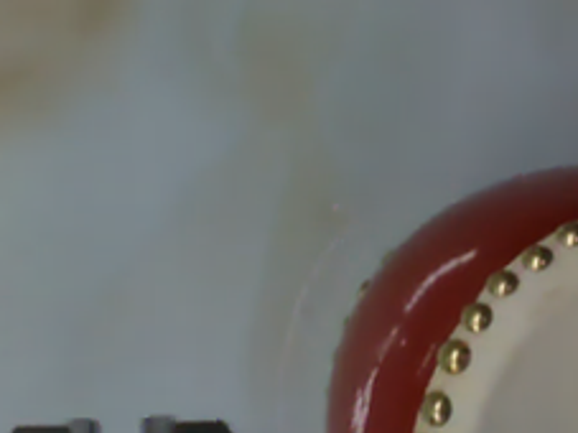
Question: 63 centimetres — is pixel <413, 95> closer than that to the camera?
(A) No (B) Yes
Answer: B

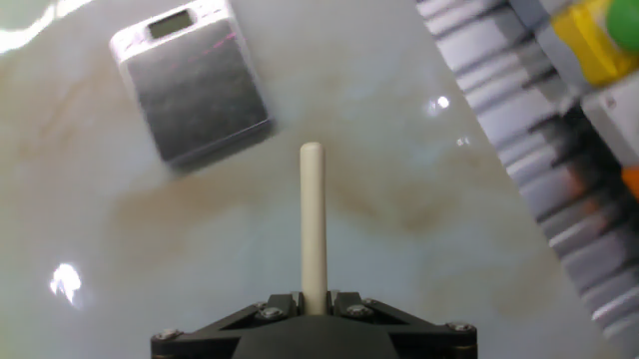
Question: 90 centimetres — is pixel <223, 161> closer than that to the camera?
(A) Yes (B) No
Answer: A

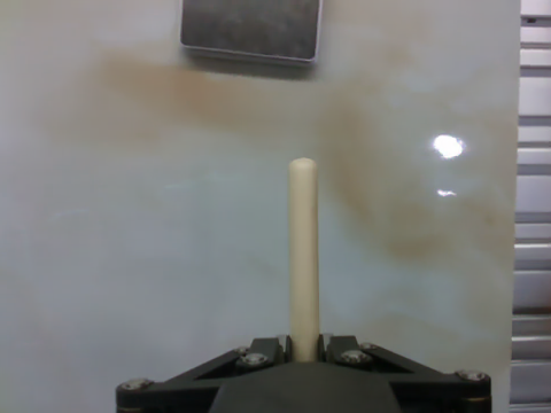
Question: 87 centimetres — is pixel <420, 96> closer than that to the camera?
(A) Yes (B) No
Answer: A

